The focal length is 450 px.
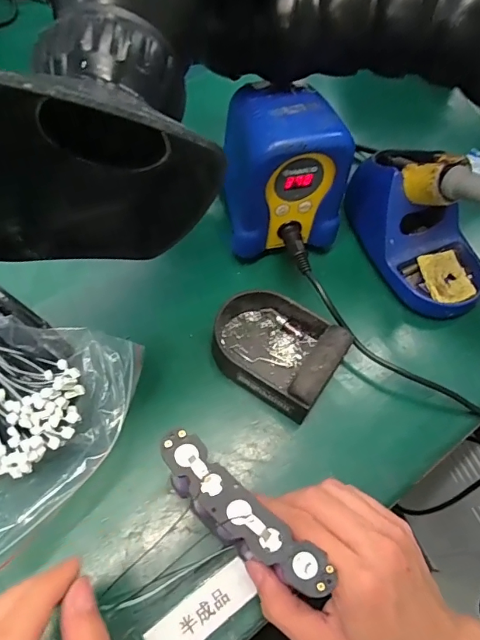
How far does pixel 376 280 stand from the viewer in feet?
1.421

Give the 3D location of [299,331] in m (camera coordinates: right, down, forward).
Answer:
(0.048, 0.011, 0.380)

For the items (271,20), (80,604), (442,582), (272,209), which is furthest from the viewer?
(442,582)

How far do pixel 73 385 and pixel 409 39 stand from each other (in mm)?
316

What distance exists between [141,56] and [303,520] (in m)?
0.256

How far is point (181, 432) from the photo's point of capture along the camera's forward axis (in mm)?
262

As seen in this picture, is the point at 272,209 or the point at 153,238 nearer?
the point at 153,238

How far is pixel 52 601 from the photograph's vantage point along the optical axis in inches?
7.22

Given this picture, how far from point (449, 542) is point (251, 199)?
90.8 cm

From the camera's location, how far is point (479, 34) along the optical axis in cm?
31.7

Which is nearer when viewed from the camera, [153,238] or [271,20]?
[153,238]

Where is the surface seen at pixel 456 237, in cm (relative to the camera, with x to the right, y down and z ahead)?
(19.2, -7.1, 43.2)

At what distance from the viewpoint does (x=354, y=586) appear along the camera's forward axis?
0.235 meters

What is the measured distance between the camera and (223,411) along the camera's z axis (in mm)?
351

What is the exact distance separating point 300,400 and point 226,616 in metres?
0.152

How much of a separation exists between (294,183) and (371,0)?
115 mm

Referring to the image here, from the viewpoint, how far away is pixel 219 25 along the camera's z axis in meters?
0.338

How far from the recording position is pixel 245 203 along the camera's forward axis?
386 mm

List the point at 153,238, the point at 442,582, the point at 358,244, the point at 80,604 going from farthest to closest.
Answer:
the point at 442,582
the point at 358,244
the point at 153,238
the point at 80,604

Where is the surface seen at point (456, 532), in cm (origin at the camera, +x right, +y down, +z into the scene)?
(44.7, 44.2, 94.0)

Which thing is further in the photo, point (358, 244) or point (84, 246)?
point (358, 244)

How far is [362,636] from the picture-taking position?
0.768 ft

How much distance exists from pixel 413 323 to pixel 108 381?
0.277 meters
